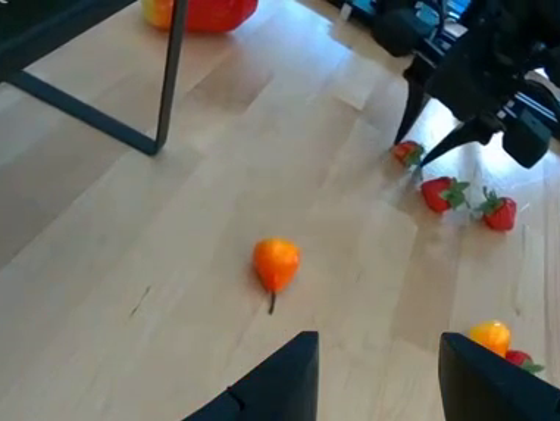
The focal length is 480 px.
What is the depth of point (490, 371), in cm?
8.3
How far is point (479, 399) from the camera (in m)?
0.082
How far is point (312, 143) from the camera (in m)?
0.443
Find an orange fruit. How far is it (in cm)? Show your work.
Position in the image: (275, 264)
Edge pixels: (257, 275), (294, 275)
Apparent size = 294 − 257 = 37 px
True size ≈ 2.5 cm
Distance from the camera = focal length × true size ÷ apparent size = 480 × 2.5 ÷ 37 = 32.4 cm
